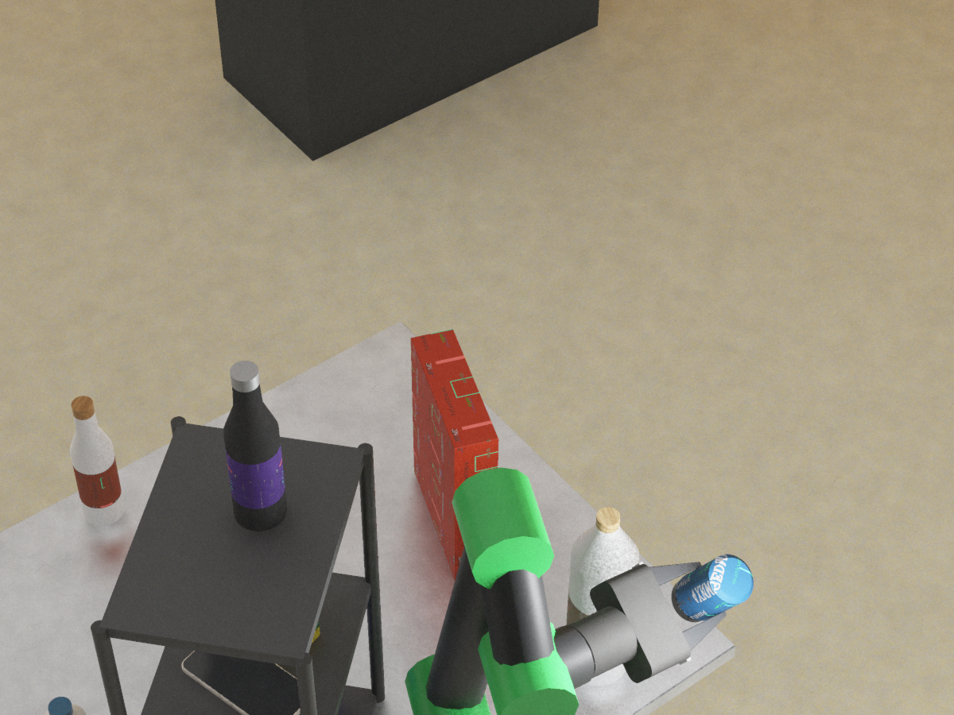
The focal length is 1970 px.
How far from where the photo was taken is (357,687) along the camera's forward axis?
8.720ft

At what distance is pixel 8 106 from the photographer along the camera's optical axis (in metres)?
4.647

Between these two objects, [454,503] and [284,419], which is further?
[284,419]

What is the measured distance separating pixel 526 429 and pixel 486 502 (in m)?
1.732

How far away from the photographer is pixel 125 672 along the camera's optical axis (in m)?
2.692

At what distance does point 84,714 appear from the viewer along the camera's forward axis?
8.341 ft

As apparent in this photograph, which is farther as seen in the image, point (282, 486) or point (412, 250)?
point (412, 250)

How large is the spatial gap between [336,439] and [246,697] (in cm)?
70.4

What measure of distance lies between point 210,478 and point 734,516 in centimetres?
174.8

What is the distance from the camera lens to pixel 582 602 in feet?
8.404

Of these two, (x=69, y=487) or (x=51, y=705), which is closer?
(x=51, y=705)

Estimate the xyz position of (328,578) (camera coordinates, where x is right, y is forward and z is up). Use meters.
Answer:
(-0.163, 2.176, -0.244)

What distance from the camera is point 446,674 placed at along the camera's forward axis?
2.402 meters

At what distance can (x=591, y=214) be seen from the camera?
4400mm

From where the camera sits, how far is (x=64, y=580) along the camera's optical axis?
9.185 ft

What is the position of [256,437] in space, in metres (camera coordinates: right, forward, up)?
(-0.235, 2.105, -0.085)

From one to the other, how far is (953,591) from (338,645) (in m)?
1.665

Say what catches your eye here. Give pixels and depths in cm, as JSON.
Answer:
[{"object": "bottle", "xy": [95, 466], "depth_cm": 277.3}, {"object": "jar", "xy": [712, 589], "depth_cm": 238.8}]
